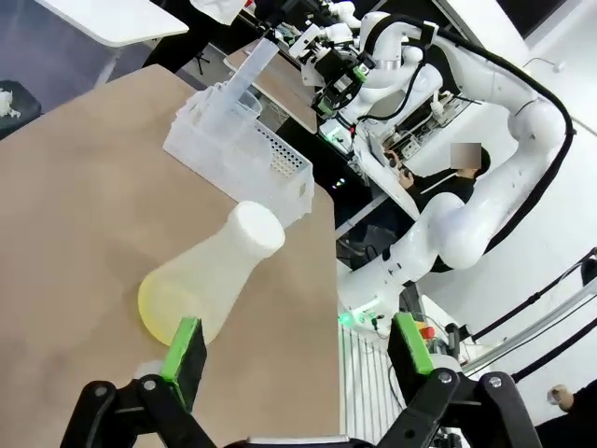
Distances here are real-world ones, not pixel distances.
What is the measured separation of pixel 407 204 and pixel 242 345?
1.770 meters

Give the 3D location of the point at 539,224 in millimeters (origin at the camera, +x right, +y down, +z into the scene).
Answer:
(2106, -45, 2406)

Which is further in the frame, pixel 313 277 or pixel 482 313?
pixel 482 313

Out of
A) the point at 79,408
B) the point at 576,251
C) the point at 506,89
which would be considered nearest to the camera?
the point at 79,408

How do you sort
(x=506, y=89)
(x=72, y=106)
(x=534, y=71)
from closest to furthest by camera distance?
(x=72, y=106) → (x=506, y=89) → (x=534, y=71)

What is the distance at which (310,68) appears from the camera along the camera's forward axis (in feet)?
2.084

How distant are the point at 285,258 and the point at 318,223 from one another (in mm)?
192

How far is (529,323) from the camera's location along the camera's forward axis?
2077mm

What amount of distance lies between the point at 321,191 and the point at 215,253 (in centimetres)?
64.0

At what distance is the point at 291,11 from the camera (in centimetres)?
363.0

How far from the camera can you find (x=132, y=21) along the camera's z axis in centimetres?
79.8

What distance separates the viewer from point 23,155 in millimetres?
319

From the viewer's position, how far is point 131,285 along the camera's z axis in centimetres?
34.3

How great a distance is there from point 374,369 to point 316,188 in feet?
1.634

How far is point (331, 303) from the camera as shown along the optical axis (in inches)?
23.57

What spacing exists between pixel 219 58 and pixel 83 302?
171.05 inches

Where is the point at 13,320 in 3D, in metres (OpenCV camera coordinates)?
(-0.256, 0.082, 0.218)

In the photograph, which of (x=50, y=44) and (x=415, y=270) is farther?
(x=50, y=44)

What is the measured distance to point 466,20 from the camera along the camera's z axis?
10.858 ft

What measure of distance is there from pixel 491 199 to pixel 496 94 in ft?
0.756

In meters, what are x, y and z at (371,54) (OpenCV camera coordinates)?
(0.145, -0.341, 0.588)

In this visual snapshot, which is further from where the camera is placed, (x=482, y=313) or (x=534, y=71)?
(x=534, y=71)

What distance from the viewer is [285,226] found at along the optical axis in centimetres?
61.5
